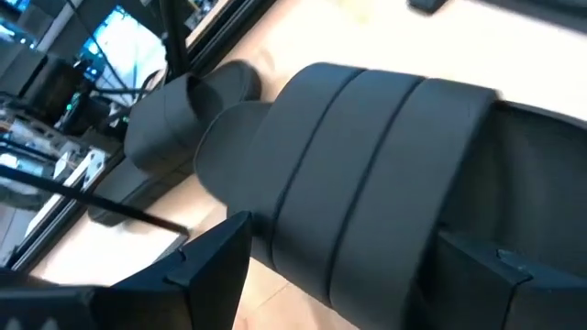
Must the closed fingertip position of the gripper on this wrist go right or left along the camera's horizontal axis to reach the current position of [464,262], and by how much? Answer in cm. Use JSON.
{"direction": "right", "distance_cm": 3.0}

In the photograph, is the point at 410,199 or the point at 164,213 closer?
the point at 410,199

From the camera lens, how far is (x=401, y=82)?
0.309 ft

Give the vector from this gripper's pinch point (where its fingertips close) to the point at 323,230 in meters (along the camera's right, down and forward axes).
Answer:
(-0.002, 0.000, -0.019)

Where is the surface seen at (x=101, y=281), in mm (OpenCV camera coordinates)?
(-200, 117, 303)

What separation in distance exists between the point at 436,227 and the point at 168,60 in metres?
0.38

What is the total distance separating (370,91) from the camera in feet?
0.32

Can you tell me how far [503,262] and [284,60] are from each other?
238 millimetres

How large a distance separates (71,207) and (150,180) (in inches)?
8.84

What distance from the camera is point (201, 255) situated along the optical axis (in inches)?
2.74

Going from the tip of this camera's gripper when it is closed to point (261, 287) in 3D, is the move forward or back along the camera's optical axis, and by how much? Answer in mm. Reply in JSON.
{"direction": "forward", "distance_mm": 64}

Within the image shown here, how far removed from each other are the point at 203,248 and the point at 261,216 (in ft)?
0.10

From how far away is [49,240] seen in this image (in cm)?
44.2

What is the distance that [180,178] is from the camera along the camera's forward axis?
0.29m

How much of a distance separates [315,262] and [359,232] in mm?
17

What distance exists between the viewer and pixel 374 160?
0.09 metres

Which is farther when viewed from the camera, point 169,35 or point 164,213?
point 169,35

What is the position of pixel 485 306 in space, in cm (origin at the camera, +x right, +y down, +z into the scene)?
(4.1, 3.0, 6.3)

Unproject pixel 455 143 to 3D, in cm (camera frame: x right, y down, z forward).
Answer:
(4.3, -0.7, 8.0)

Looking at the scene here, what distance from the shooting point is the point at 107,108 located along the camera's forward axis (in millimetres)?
408

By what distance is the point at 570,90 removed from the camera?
4.73 inches

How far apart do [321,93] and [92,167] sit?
0.43 m

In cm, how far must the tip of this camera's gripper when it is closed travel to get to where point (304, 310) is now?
6.8

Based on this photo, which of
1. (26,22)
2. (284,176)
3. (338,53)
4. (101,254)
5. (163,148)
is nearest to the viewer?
(284,176)

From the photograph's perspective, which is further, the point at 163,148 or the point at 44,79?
the point at 44,79

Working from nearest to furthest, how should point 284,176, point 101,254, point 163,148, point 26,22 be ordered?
1. point 284,176
2. point 163,148
3. point 101,254
4. point 26,22

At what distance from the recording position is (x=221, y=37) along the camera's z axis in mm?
346
